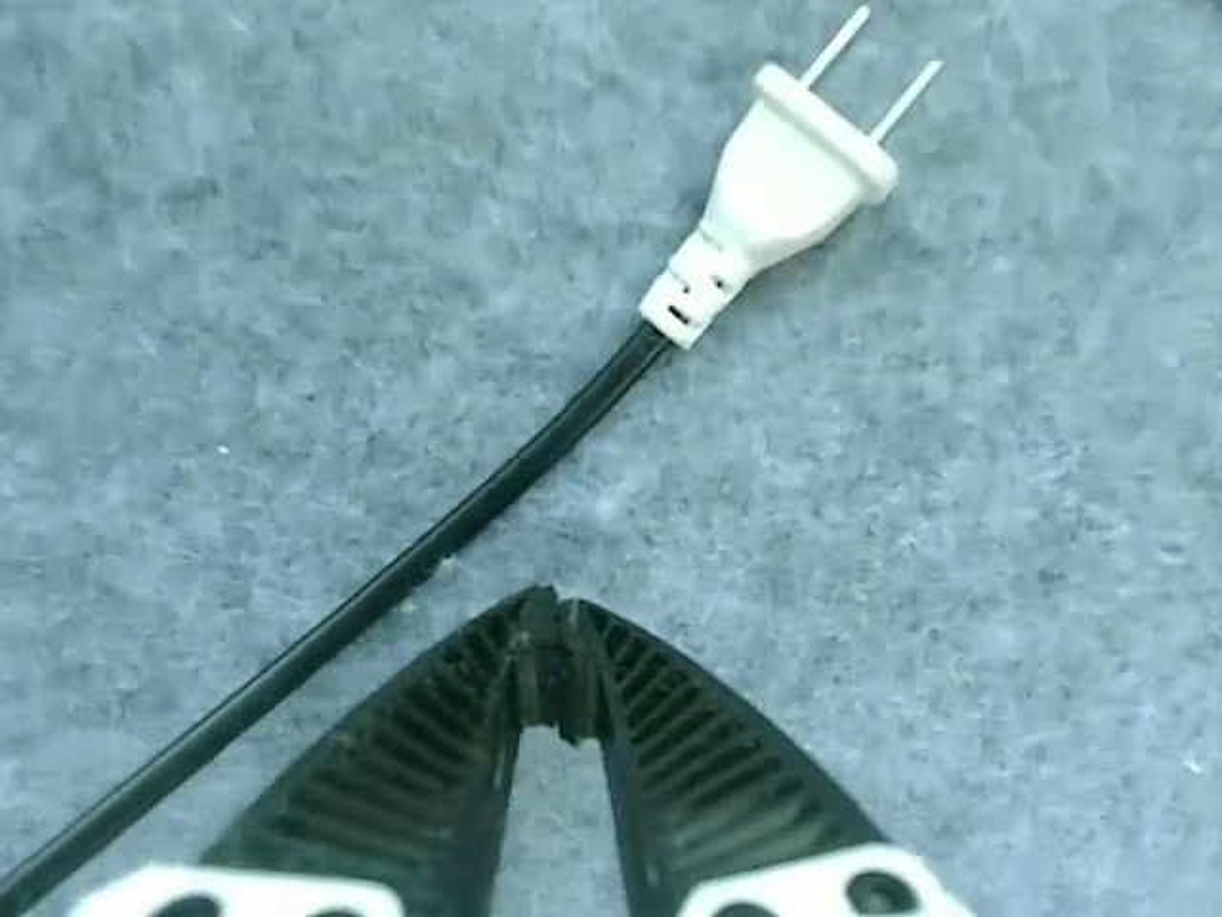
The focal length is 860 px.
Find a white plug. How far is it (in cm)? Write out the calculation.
Position in the image: (795, 170)
Endpoints: (724, 152), (848, 215)
Size in pixels = sqrt((848 - 724)**2 + (215 - 152)**2) = 139 px
Actual size ~ 2.0 cm
Depth = focal length * actual size / size in pixels = 860 * 2.0 / 139 = 12.4 cm
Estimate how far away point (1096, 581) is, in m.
0.139
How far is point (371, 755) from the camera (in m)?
0.092
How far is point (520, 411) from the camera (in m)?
0.138
